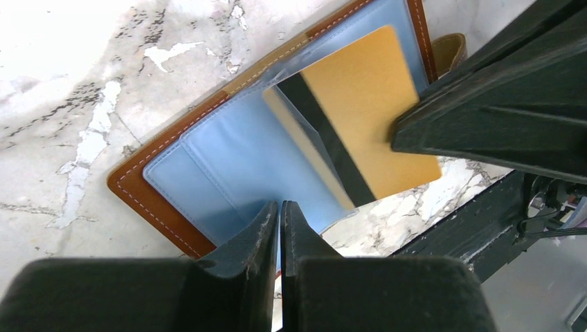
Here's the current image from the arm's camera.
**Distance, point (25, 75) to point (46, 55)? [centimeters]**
Best guess: 0.9 centimeters.

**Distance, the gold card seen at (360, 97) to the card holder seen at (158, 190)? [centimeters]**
Best guess: 9.1 centimeters.

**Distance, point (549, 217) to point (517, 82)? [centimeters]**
Best guess: 30.5 centimeters.

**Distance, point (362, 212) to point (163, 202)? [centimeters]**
Best guess: 12.1 centimeters.

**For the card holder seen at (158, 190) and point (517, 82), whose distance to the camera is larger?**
the card holder seen at (158, 190)

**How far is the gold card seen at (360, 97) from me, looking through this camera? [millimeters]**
Approximately 120 millimeters.

